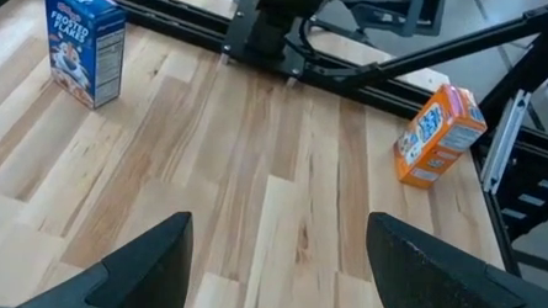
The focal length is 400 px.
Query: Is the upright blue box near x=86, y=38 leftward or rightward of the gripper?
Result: Left
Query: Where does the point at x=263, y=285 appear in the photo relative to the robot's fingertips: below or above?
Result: Below
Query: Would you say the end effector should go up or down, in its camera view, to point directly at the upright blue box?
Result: Up
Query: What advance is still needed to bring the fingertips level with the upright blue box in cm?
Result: 32.6 centimeters
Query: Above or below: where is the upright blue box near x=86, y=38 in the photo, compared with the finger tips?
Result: Above
